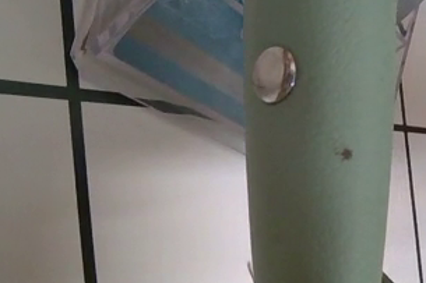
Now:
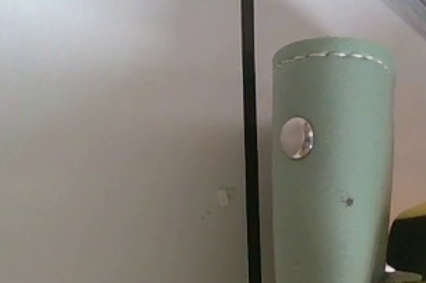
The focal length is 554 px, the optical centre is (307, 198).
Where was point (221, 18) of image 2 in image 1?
[54, 190]
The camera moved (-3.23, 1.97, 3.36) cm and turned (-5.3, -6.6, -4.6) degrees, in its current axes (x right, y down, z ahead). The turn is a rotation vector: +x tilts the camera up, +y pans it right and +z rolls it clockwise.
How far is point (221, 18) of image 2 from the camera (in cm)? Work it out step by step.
Match in image 1: (54, 190)
Lens distortion: small
With the camera's turn undone = (54, 190) rotated by (5.3, 6.6, 4.6) degrees = (129, 123)
Disparity in y = 123 - 18 = 105 px
Pixels from centre = 123 - 198 = -75 px
Depth = (focal length × move down - pixels from centre × move ahead) / disparity = (554 × 1.97 - (-75) × 3.36) / 105 = (1091.38 - (-252)) / 105 = 1343.38 / 105 = 12.8 cm
